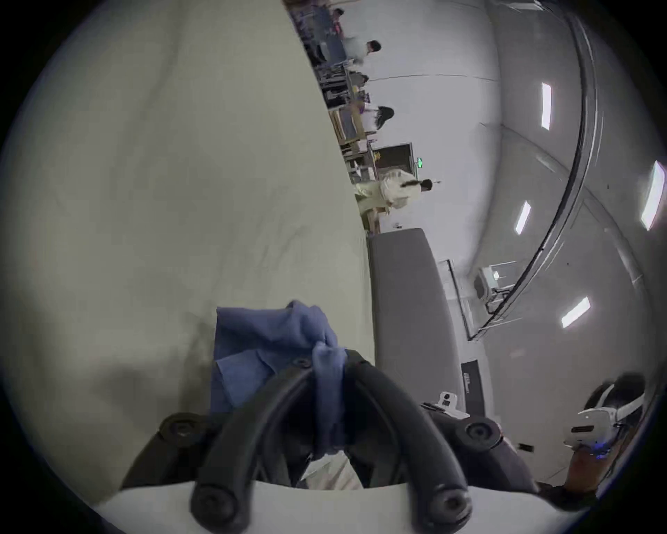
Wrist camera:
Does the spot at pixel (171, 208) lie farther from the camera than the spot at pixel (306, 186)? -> no
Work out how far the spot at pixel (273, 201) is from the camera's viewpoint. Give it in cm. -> about 28.8 centimetres
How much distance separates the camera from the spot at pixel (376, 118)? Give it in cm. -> about 215.6 centimetres
